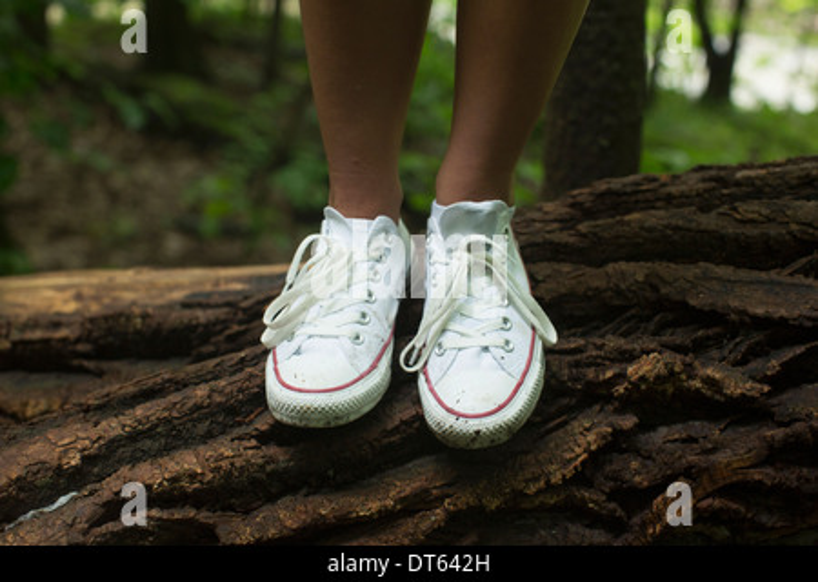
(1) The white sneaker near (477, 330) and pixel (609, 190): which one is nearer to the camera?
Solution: The white sneaker near (477, 330)
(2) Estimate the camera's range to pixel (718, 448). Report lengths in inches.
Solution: About 24.7 in
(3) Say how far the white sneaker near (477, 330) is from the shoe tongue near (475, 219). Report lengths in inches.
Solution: About 3.5 in
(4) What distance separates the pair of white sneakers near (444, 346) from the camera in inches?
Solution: About 25.5 in
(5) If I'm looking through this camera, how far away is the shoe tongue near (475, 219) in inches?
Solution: About 26.1 in
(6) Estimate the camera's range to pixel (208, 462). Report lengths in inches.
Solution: About 25.2 in
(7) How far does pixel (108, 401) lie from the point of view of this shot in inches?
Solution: About 27.5 in
